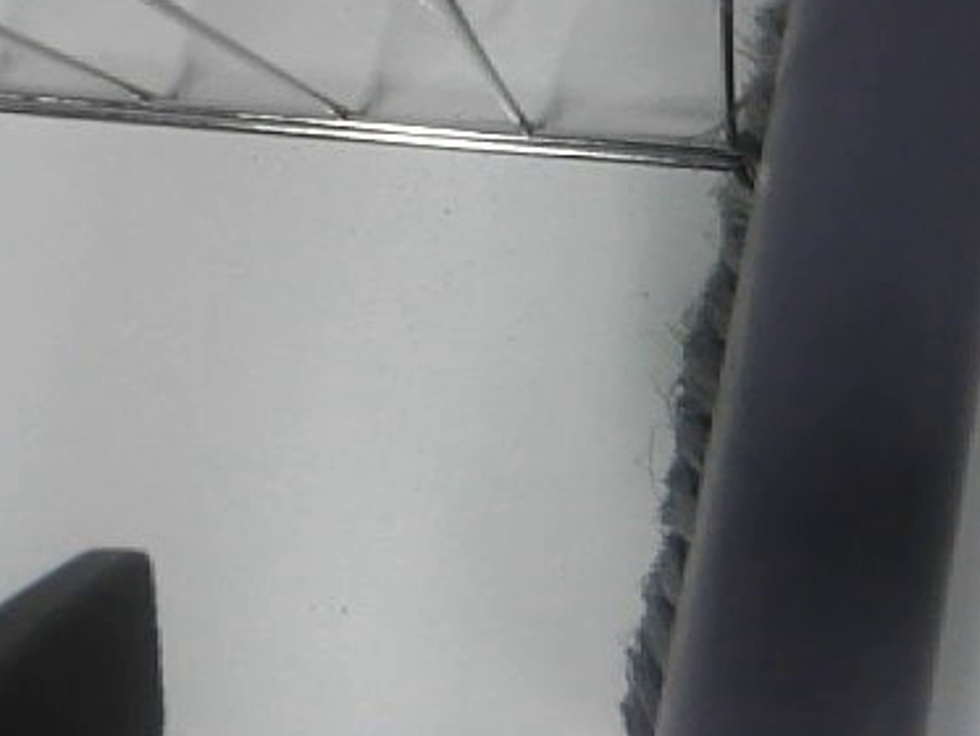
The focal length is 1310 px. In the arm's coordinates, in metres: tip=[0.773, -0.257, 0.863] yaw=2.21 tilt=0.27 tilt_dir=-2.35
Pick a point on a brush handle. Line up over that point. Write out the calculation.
Brush handle: pixel (860, 371)
Going straight down, the gripper lands at: (662, 390)
Gap right in the picture ≈ 0.023 m
Gap up in the picture ≈ 0.020 m
Picture right, in the arm's axes = (cos(yaw), sin(yaw)) = (cos(2.21), sin(2.21)) = (-0.597, 0.803)
Picture up, in the arm's axes = (-sin(yaw), cos(yaw)) = (-0.803, -0.597)
Move = gap right · picture right + gap up · picture up = 0.023 · (-0.597, 0.803) + 0.020 · (-0.803, -0.597) = (-0.030, 0.007) m
New position = tip + move = (0.773, -0.257) + (-0.030, 0.007) = (0.743, -0.250) m
Distance to move = √((-0.030)² + 0.007²) = 0.031 m
Lined up to begin with (within 0.02 m)? 0.031 ≥ 0.02, so no
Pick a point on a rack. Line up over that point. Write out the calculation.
Rack: pixel (442, 30)
Going straight down, the gripper lands at: (662, 390)
Gap right in the picture ≈ -0.043 m
Gap up in the picture ≈ 0.069 m
Picture right, in the arm's axes = (cos(yaw), sin(yaw)) = (cos(2.21), sin(2.21)) = (-0.597, 0.803)
Picture up, in the arm's axes = (-sin(yaw), cos(yaw)) = (-0.803, -0.597)
Move = gap right · picture right + gap up · picture up = -0.043 · (-0.597, 0.803) + 0.069 · (-0.803, -0.597) = (-0.030, -0.076) m
New position = tip + move = (0.773, -0.257) + (-0.030, -0.076) = (0.743, -0.333) m
Distance to move = √((-0.030)² + (-0.076)²) = 0.082 m
Lined up to begin with (within 0.02 m)? 0.082 ≥ 0.02, so no
